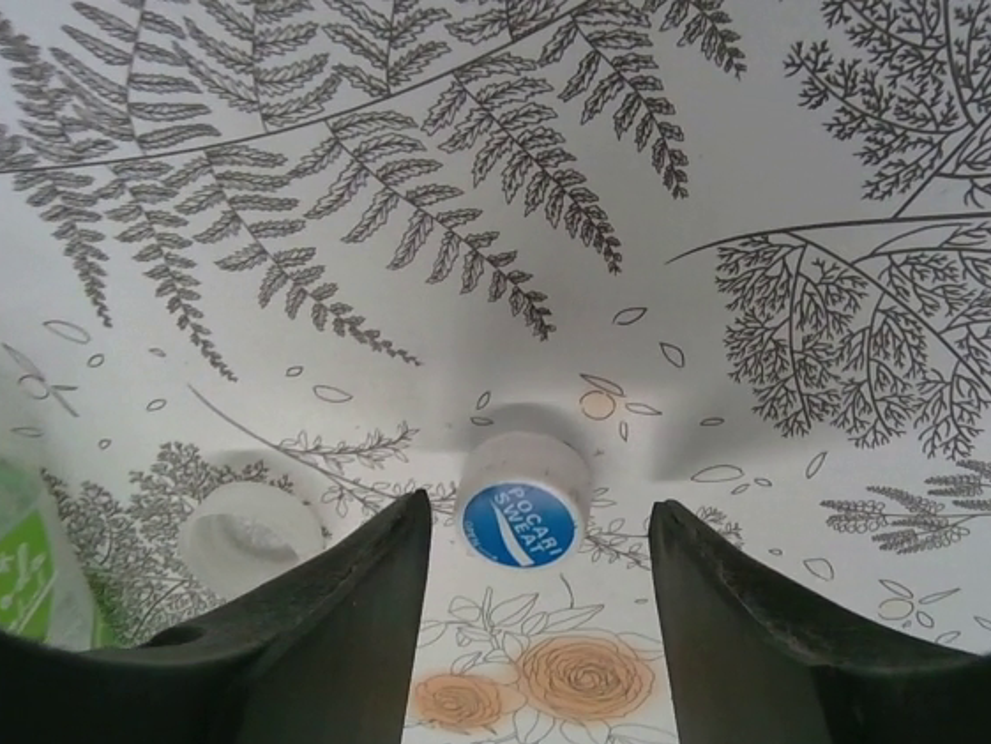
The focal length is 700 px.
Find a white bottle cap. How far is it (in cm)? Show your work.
Location: (525, 493)
Endpoints: (512, 567), (534, 434)
Size in the image = sqrt((534 - 512)^2 + (567 - 434)^2) = 135 px
Physical size ≈ 3.0 cm
Depth = focal length * physical size / size in the image = 700 * 3.0 / 135 = 15.6 cm
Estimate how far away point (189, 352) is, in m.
0.152
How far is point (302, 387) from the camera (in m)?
0.154
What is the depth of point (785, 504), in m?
0.158
